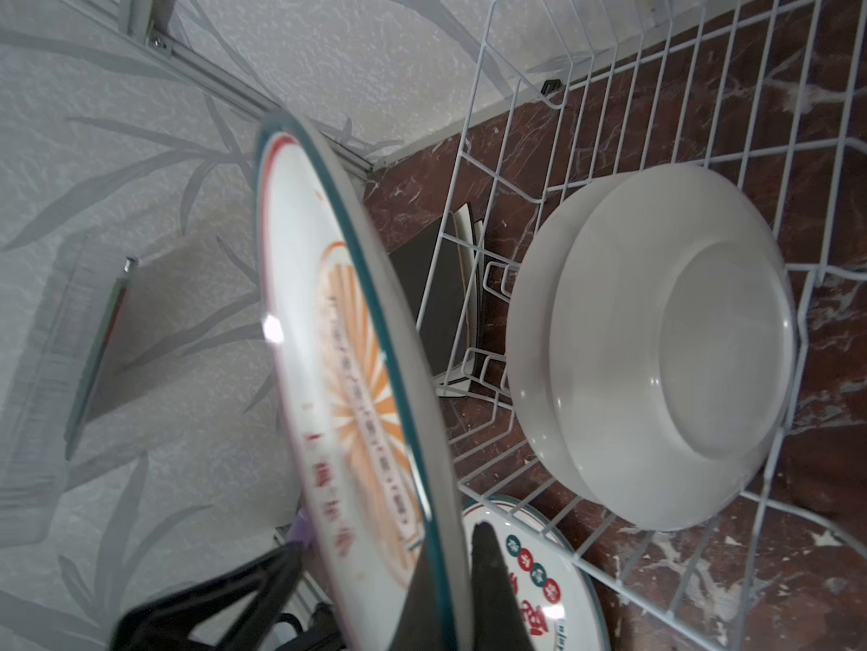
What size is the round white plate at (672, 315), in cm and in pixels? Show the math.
Physical span: about 18.4 cm
Edge pixels: (664, 165), (680, 527)
Span in the image = sqrt((680 - 664)^2 + (527 - 165)^2) = 362 px
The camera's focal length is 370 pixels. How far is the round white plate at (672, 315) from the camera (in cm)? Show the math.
Depth = focal length * physical span / span in the image = 370 * 18.4 / 362 = 18.8 cm
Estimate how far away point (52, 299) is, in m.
0.51
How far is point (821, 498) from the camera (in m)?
0.23
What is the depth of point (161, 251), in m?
0.60
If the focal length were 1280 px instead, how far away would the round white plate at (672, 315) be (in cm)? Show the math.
Depth = focal length * physical span / span in the image = 1280 * 18.4 / 362 = 65.1 cm
